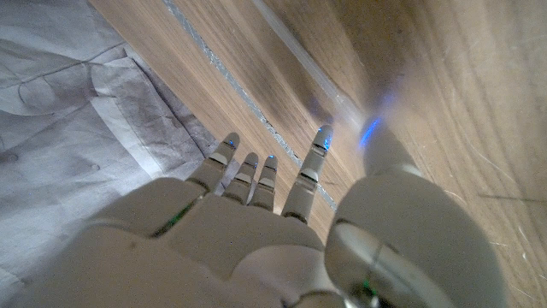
Q: What's the distance from my viewpoint to the surface at (229, 49)? Measure in centimeters.
A: 19.8
Q: Which is farther out, the surface at (490, 168) or the surface at (417, 160)?
A: surface at (417, 160)
Q: What's the z-distance of the surface at (298, 16) from the camera? Measure in centimeters.
A: 12.8
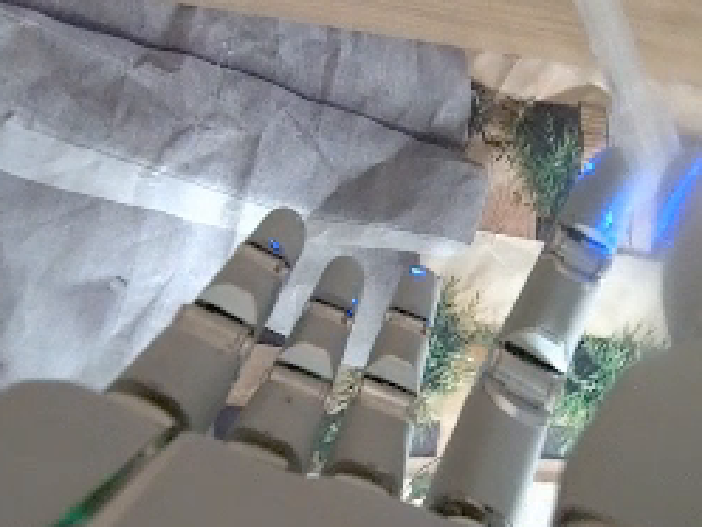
Q: What's the distance from my viewpoint to the surface at (60, 336)? Measure in centimeters.
A: 50.2
Q: Which is farther out, the surface at (590, 102) or the surface at (32, 249)?
A: surface at (590, 102)
Q: What's the z-distance of the surface at (472, 29) from the camera? Measure in centimeters.
A: 53.4
